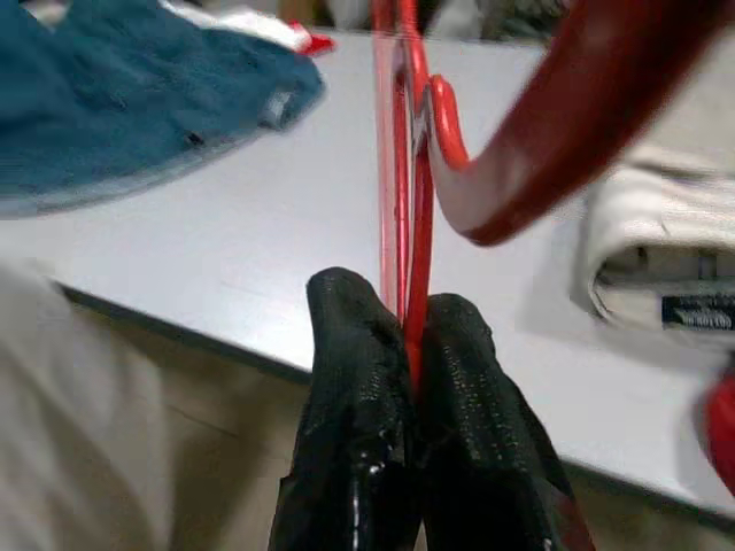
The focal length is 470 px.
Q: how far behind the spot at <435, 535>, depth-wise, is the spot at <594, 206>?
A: 242 millimetres.
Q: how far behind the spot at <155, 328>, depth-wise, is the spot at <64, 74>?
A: 176 millimetres.
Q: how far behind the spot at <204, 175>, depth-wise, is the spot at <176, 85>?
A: 84 millimetres.
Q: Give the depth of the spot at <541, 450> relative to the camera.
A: 60 millimetres.
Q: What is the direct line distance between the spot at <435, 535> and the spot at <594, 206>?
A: 289 millimetres.
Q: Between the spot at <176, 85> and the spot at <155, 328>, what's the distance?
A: 316 millimetres.
